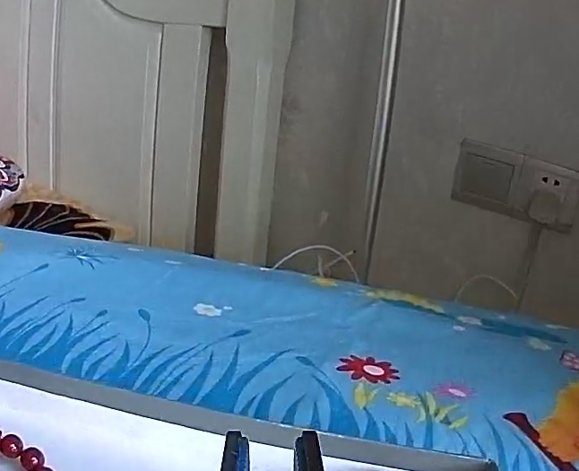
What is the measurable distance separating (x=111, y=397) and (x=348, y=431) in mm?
133

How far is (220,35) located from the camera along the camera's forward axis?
81.4cm

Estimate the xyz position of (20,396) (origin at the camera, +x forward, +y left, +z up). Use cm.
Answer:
(26.5, 14.6, -8.3)

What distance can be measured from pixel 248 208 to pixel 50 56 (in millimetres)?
496

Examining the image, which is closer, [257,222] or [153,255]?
[153,255]

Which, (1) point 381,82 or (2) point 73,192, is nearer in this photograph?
(1) point 381,82

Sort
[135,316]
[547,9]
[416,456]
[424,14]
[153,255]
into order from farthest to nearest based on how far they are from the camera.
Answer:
1. [424,14]
2. [547,9]
3. [153,255]
4. [135,316]
5. [416,456]

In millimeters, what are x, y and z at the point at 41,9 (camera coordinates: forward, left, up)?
(911, 455, 442)

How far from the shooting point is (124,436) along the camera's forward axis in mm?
255

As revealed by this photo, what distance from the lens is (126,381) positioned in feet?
1.047

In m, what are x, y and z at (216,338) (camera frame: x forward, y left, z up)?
(0.377, 0.051, -0.071)

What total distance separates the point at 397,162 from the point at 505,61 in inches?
8.49

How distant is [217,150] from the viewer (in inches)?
34.22

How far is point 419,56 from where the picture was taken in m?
0.731

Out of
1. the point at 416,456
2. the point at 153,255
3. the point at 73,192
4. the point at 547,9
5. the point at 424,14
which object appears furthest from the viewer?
the point at 73,192

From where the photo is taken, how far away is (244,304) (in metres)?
0.428

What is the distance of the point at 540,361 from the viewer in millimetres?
396

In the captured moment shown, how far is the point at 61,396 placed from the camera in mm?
265

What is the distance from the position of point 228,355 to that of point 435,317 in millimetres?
183

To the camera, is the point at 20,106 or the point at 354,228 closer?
the point at 354,228

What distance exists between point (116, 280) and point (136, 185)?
1.694 feet

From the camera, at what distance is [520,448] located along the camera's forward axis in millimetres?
296

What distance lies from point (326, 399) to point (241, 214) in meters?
0.534
